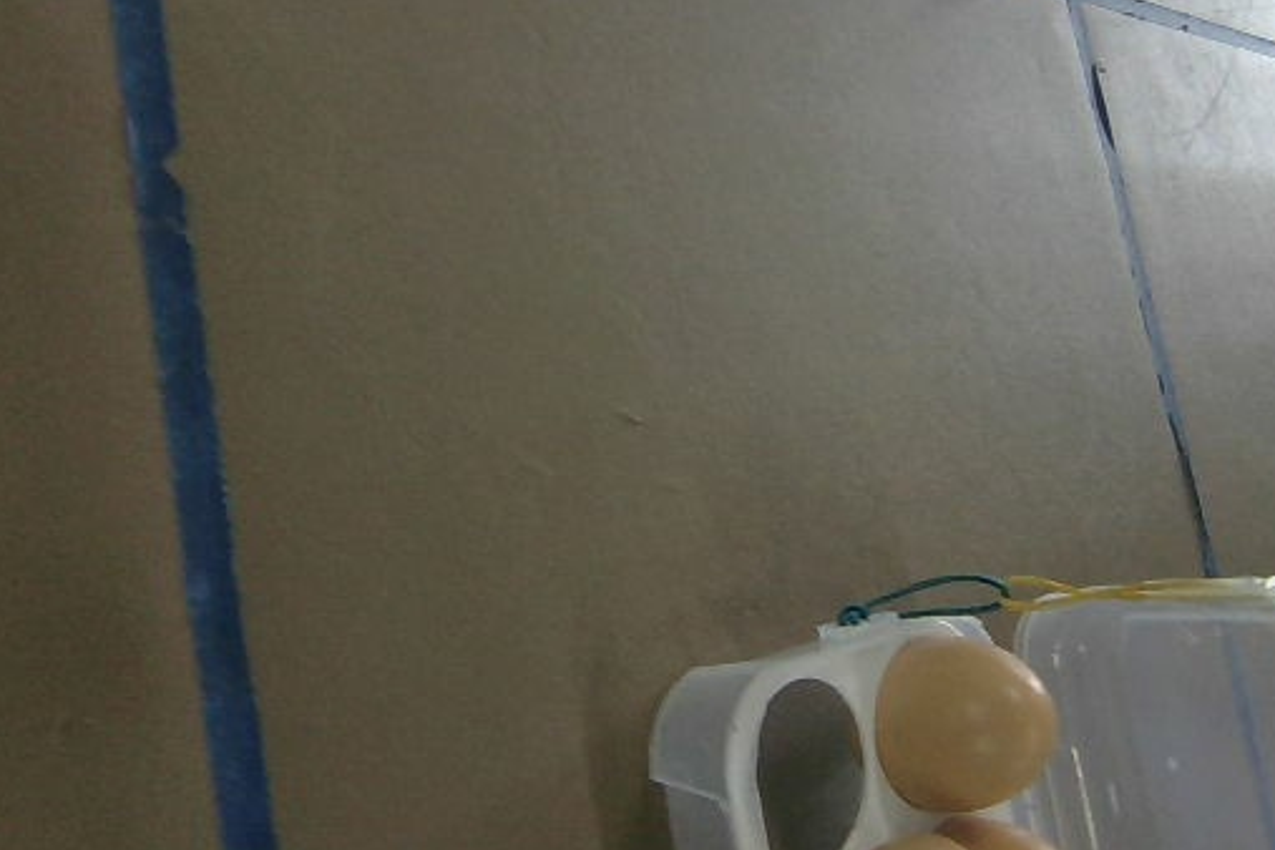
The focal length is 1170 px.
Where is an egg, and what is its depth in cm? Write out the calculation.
Location: (964, 715)
Endpoints: (876, 724), (1057, 724)
Apparent size = 1057 - 876 = 181 px
True size ≈ 4.5 cm
Distance = focal length · true size / apparent size = 1170 · 4.5 / 181 = 29.1 cm
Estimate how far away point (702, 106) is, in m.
0.348
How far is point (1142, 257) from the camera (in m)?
0.518
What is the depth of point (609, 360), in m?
0.304
